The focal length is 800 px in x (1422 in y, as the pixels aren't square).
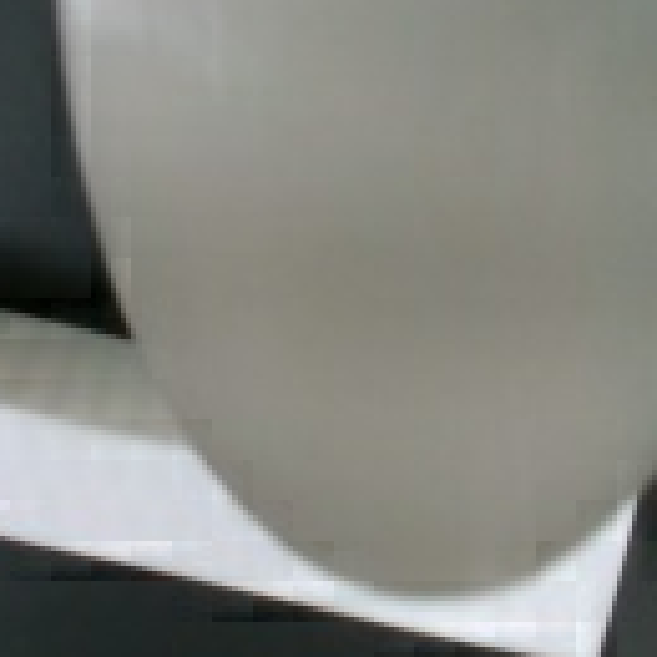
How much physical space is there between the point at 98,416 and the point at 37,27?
0.185ft

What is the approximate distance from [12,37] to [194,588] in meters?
0.101

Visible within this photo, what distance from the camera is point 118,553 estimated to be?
19.3 cm

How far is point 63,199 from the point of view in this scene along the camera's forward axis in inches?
8.00

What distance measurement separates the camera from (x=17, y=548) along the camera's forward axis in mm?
227

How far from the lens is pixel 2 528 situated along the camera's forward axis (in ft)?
0.624

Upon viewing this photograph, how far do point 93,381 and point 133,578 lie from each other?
48 millimetres

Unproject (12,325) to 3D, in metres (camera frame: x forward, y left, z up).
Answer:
(0.204, 0.083, 0.000)

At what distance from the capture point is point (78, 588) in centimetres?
23.1

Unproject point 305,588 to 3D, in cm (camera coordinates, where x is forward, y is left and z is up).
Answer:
(19.9, 0.6, -3.6)

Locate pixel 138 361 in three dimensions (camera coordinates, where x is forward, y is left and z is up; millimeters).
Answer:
(207, 50, -5)

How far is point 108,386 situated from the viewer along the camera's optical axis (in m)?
0.198

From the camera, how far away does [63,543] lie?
0.192 m

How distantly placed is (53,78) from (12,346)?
1.57 inches

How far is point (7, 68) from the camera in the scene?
19.4 cm

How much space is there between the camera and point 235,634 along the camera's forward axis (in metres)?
0.237

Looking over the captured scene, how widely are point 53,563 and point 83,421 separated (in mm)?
55
